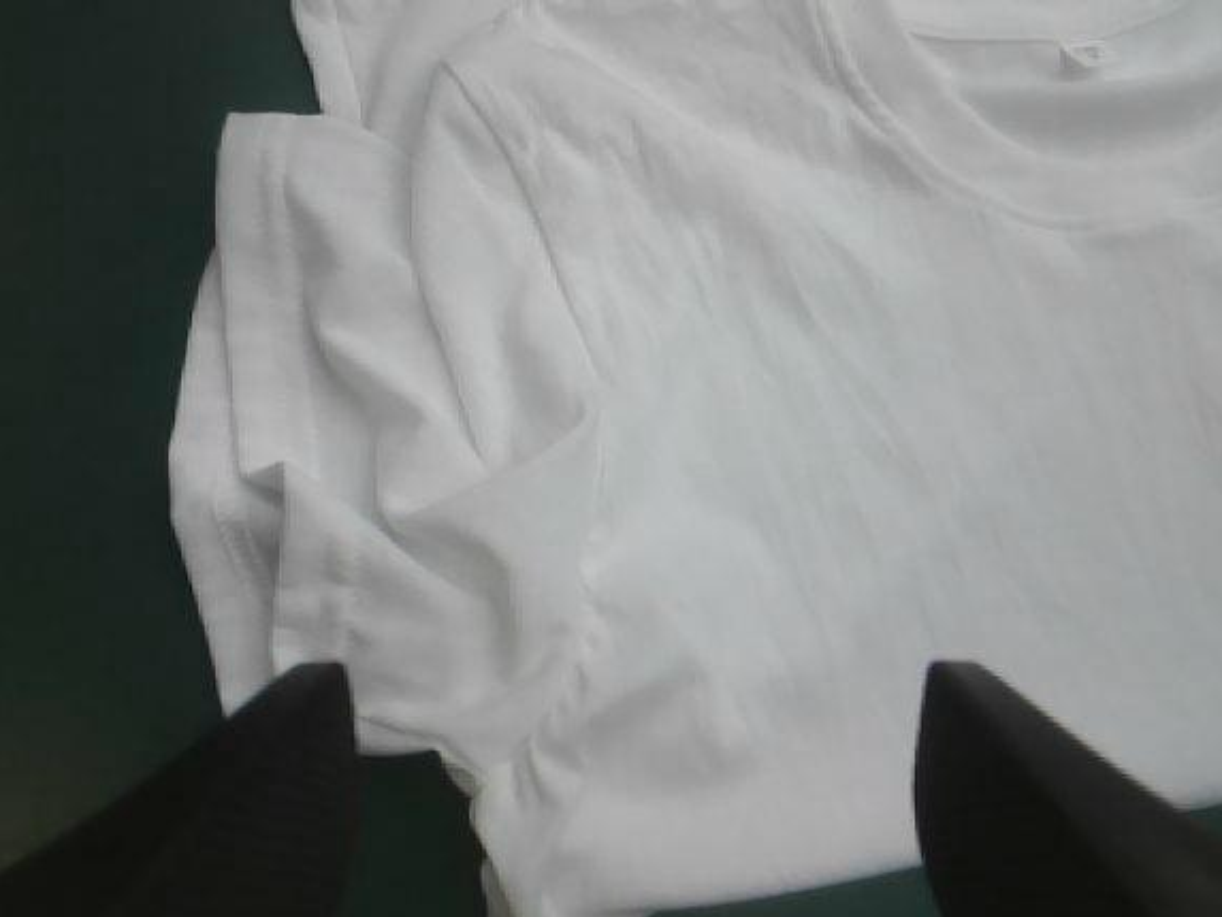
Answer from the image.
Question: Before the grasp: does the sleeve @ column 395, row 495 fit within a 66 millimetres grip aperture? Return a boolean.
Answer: false

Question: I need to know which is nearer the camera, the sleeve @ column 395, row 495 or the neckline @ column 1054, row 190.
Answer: the sleeve

